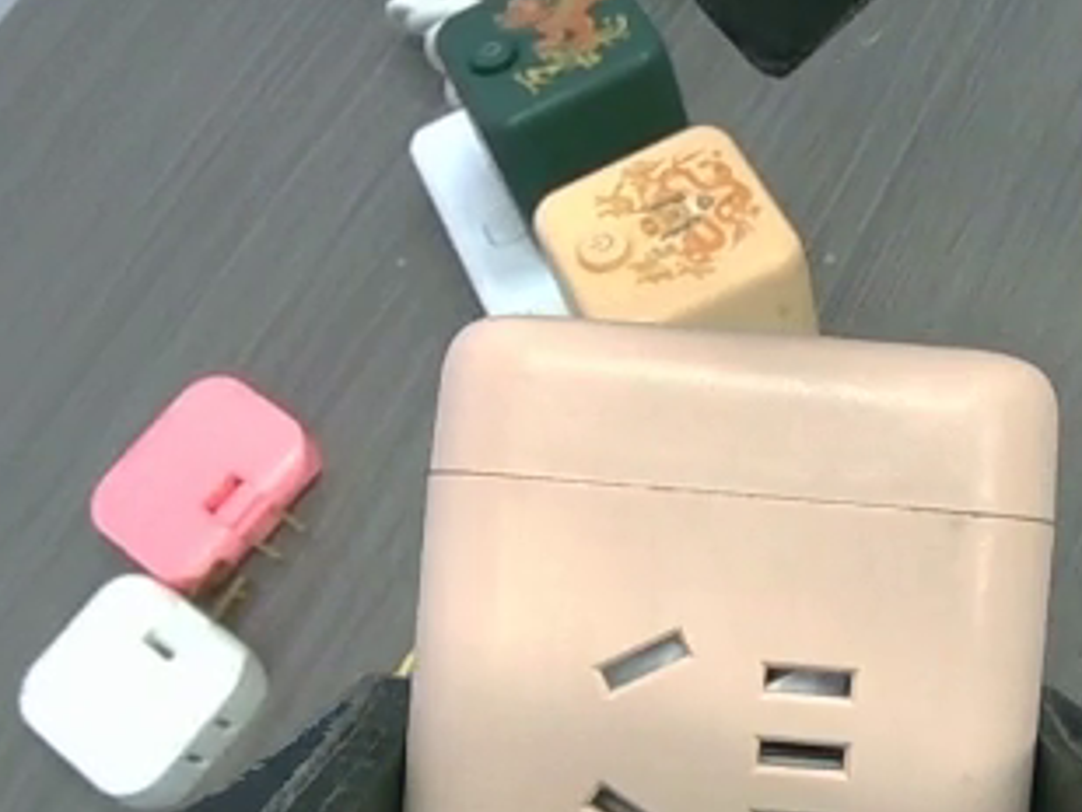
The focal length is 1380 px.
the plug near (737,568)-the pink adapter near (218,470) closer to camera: the plug
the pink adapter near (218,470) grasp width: 6 cm
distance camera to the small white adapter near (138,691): 40 cm
